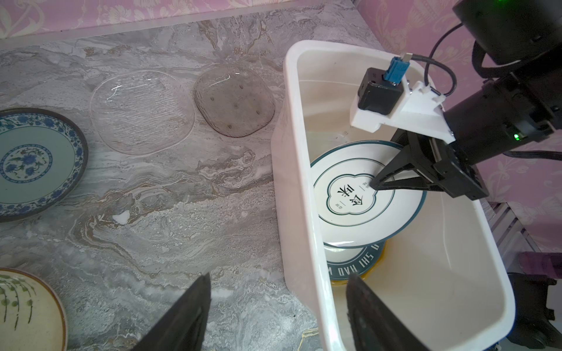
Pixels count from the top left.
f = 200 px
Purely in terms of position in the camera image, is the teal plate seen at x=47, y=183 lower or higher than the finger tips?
Higher
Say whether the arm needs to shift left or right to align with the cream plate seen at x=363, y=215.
Right
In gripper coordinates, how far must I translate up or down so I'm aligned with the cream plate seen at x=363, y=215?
Down: 9.5 cm
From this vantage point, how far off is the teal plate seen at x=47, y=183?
27.5 cm
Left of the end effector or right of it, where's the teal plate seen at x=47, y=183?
Left
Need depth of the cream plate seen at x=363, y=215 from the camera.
28.9 cm
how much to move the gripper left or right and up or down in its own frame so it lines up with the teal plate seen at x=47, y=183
Left: 32.3 cm, down: 4.9 cm
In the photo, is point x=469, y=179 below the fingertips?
No
